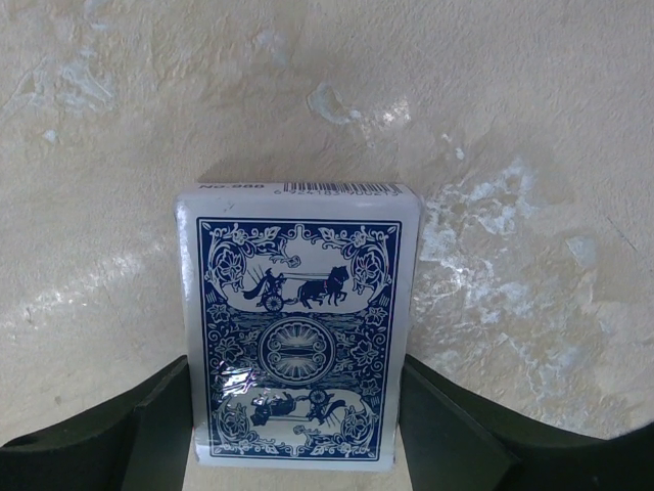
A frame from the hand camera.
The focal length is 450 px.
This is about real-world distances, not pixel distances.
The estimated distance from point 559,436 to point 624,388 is 11cm.
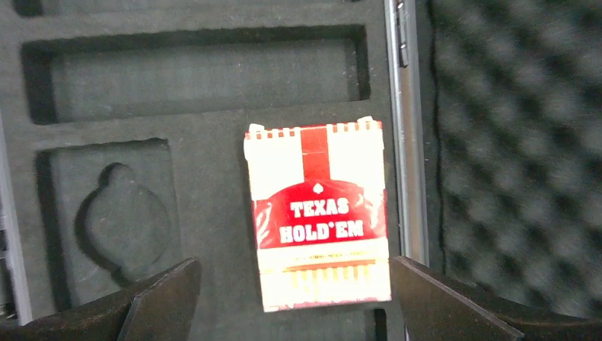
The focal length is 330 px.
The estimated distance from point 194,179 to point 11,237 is 10cm.
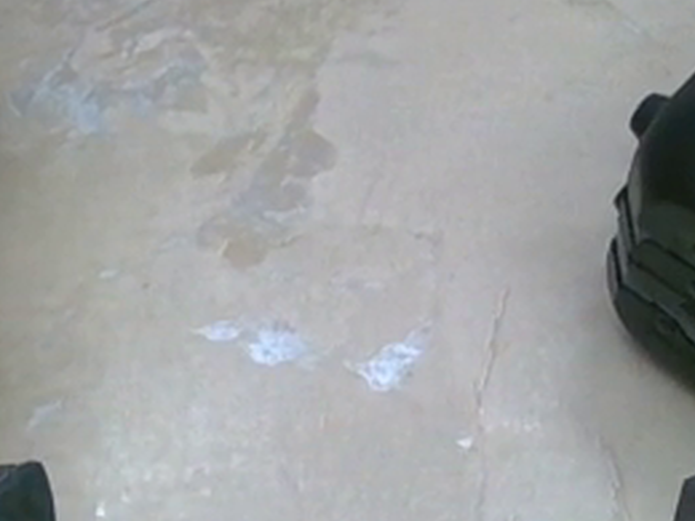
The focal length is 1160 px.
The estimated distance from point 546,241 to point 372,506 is 11cm.
